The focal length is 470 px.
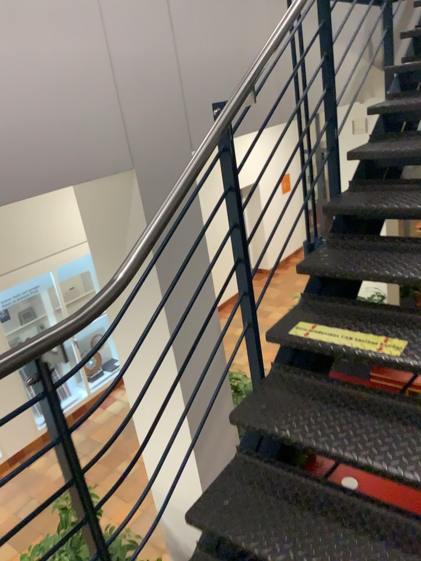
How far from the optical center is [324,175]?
7.22 feet

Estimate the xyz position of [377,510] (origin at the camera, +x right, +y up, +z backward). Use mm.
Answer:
(497, -700, -1392)

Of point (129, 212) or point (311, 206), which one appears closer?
point (311, 206)

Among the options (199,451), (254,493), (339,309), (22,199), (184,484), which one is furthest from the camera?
(184,484)

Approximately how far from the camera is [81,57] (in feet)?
7.14

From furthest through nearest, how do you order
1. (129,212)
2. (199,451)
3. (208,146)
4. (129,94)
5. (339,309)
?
(199,451) → (129,212) → (129,94) → (339,309) → (208,146)

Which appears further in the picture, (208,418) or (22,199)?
(208,418)

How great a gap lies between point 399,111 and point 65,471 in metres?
2.27

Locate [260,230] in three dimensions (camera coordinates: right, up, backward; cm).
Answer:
(20, 17, -181)

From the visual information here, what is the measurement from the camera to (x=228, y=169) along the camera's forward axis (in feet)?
5.12

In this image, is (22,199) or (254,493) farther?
(22,199)

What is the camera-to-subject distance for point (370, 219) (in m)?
2.04

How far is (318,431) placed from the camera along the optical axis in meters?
1.50

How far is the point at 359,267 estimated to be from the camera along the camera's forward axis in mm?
1823

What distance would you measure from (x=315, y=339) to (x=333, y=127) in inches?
41.1

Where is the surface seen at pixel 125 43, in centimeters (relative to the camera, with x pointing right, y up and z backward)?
(-43, 116, -237)

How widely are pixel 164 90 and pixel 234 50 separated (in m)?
0.79

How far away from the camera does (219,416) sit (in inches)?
137

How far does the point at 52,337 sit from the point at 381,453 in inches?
39.1

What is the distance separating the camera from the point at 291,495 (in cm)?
151

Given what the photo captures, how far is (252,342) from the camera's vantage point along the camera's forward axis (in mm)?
1786

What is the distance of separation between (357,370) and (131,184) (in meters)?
1.61
